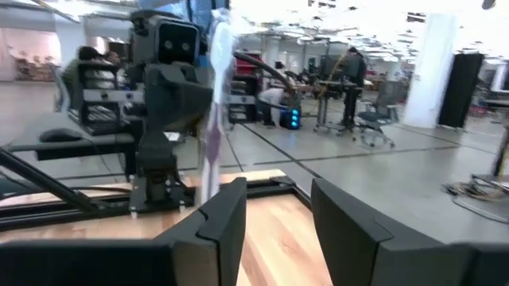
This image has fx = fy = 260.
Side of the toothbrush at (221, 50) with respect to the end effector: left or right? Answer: left
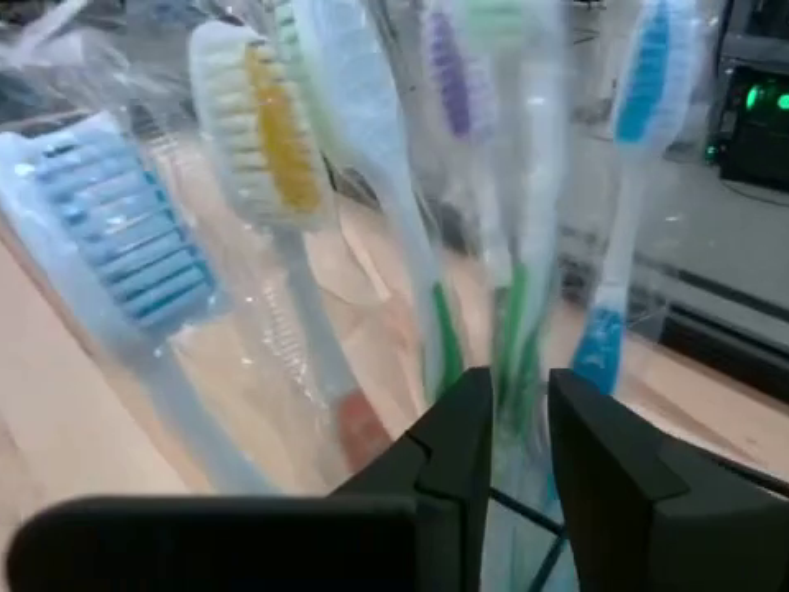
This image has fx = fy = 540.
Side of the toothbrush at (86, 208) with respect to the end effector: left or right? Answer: left
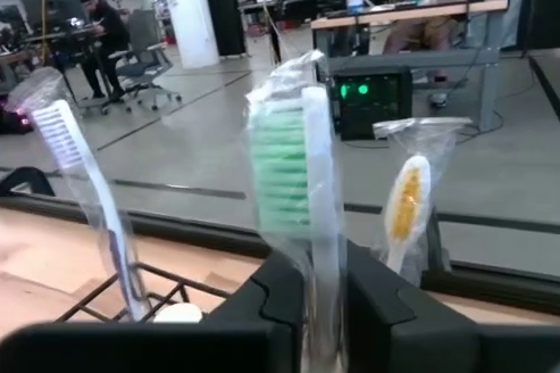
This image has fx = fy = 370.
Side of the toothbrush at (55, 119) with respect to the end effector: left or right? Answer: left
